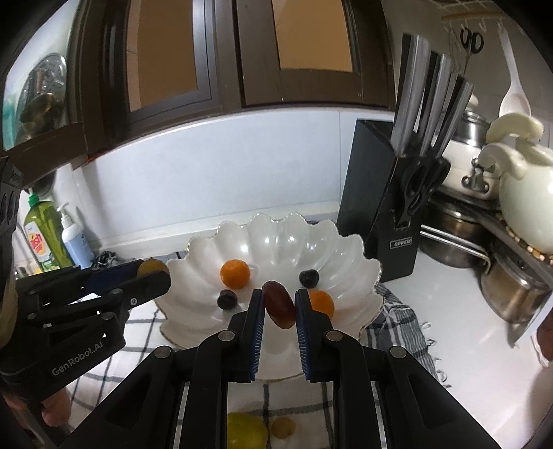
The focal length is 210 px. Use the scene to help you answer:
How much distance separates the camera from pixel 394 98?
379mm

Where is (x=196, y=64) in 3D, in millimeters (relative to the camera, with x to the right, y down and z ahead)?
(-198, -413, 352)

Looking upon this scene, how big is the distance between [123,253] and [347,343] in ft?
1.668

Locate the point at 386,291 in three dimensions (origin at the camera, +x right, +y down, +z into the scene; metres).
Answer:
(0.155, 0.077, 0.273)

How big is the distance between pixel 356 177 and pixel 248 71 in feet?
0.978

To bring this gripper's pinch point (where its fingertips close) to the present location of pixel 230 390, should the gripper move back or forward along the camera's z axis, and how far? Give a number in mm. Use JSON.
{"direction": "forward", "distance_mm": 55}

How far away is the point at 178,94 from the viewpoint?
0.388 metres

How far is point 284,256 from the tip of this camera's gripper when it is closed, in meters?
0.227

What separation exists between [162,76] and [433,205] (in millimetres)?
656

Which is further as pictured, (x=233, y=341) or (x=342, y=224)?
(x=342, y=224)

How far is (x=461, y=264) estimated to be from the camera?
287 millimetres

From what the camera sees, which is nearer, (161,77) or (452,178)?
(452,178)

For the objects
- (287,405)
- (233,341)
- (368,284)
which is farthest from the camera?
(368,284)

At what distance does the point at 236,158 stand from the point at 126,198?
25.1 centimetres

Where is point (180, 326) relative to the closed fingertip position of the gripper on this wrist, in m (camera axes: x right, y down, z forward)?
(-0.115, 0.065, 0.080)

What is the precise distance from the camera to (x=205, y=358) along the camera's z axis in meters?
0.064

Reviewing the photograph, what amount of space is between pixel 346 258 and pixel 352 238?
31 millimetres

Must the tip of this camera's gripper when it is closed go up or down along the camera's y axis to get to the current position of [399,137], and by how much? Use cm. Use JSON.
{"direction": "up", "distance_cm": 14.1}

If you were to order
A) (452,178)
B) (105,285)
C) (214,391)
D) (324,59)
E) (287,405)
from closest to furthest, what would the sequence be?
1. (214,391)
2. (105,285)
3. (287,405)
4. (452,178)
5. (324,59)

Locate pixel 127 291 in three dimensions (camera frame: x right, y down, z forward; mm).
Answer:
(-93, 33, 103)

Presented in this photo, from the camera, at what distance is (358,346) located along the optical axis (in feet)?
0.231

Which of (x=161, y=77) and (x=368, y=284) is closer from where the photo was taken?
(x=368, y=284)

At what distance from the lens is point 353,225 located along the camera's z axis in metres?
0.328

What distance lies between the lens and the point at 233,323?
0.296ft

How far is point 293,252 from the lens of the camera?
35.3cm

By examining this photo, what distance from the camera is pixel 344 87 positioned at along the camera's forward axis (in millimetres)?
364

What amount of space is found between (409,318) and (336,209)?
264 millimetres
